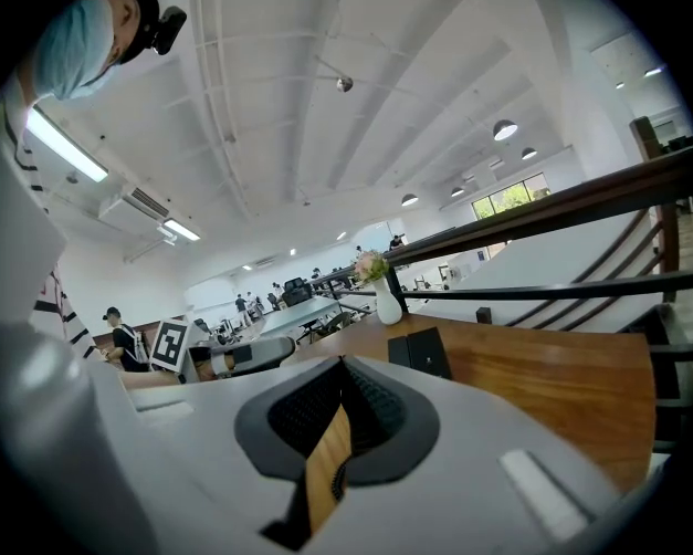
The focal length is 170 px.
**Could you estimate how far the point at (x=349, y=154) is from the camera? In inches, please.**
Approximately 155.1 in.

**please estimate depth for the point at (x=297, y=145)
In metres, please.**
Approximately 3.084 m.

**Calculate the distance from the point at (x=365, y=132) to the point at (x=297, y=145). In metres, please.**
Approximately 1.636 m.

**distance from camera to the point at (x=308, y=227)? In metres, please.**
Approximately 5.347 m.

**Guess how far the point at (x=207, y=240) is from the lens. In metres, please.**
Approximately 4.488 m.

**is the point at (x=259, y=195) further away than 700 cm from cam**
No.

